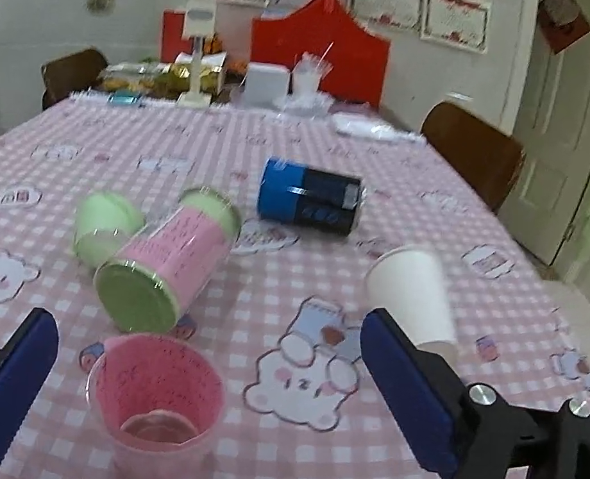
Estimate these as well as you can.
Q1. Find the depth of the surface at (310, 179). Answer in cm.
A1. The surface at (310, 179) has a depth from the camera of 42.3 centimetres.

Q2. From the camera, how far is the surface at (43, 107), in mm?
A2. Seen from the camera, the surface at (43, 107) lies at a depth of 802 millimetres.

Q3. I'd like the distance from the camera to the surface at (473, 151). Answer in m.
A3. The depth of the surface at (473, 151) is 0.878 metres.

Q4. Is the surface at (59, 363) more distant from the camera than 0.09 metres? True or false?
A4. true

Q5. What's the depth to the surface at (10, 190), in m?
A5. The z-distance from the camera to the surface at (10, 190) is 0.392 metres.

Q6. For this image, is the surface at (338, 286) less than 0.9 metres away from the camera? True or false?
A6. true

